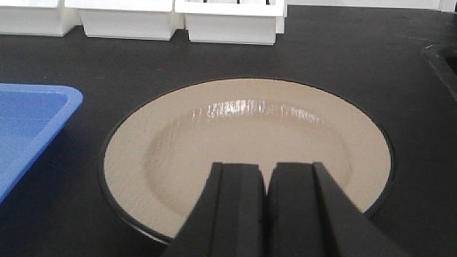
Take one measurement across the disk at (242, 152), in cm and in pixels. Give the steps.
Actual size ≈ 21.7 cm
Opposite edges: (104, 171), (382, 133)
Size in the image = √((382 - 104)² + (171 - 133)²) = 281 px
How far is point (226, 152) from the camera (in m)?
0.376
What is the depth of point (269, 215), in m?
0.095
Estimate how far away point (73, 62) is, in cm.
59.0
